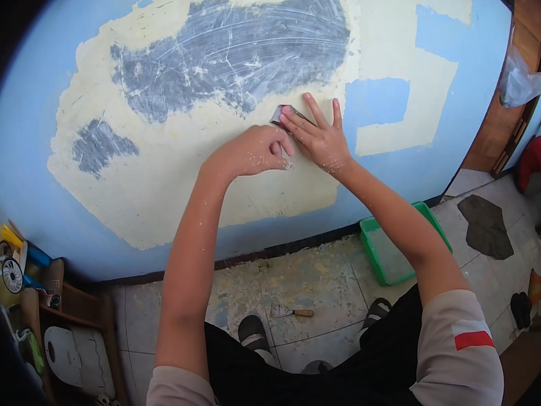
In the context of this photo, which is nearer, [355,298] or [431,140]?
[431,140]

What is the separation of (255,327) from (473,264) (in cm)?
112.8

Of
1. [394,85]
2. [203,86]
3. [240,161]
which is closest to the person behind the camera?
[240,161]

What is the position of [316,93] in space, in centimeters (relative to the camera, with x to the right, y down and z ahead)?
(8.6, -22.2, 37.1)

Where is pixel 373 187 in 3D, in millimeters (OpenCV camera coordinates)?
(191, -29, 354)

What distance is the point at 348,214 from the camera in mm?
758

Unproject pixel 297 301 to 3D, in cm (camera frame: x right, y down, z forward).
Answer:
(10.0, 40.6, 78.5)

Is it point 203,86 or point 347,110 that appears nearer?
point 203,86

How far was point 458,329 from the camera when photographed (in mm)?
125

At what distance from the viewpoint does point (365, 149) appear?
51.3 cm

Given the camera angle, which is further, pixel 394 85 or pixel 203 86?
pixel 394 85

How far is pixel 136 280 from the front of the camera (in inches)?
35.27

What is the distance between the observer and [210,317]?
31.01 inches

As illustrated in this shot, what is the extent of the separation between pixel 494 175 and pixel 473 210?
0.719 m

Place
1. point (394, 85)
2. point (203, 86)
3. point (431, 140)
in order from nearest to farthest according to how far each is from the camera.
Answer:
point (203, 86) → point (394, 85) → point (431, 140)

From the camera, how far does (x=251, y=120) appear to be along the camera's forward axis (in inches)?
15.60

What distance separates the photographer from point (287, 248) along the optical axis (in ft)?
2.890

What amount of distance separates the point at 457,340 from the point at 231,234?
67.9 centimetres

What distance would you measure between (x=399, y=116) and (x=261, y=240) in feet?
2.054

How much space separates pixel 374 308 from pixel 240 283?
1.900 feet

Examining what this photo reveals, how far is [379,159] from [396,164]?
92 millimetres

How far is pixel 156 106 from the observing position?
32.5cm

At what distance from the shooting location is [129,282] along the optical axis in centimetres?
92.0
